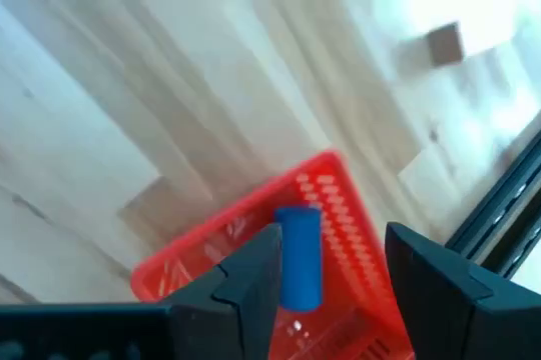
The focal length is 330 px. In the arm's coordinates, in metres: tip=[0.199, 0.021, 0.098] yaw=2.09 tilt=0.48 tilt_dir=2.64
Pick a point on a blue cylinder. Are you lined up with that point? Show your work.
Blue cylinder: at (299, 219)
Going straight down, the gripper lands at: (254, 191)
Gap right in the picture: about 0.018 m
Gap up in the picture: about -0.014 m
Picture right, in the arm's axes = (cos(yaw), sin(yaw)) = (cos(2.09), sin(2.09)) = (-0.496, 0.868)
Picture up, in the arm's axes = (-sin(yaw), cos(yaw)) = (-0.868, -0.496)
Move = gap right * picture right + gap up * picture up = 0.018 * (-0.496, 0.868) + (-0.014) * (-0.868, -0.496) = (0.003, 0.023) m
Target = tip + move = (0.199, 0.021) + (0.003, 0.023) = (0.202, 0.044) m
Distance to move = sqrt(0.003^2 + 0.023^2) = 0.023 m
Lined up (within 0.02 m)? 0.023 >= 0.02, so no
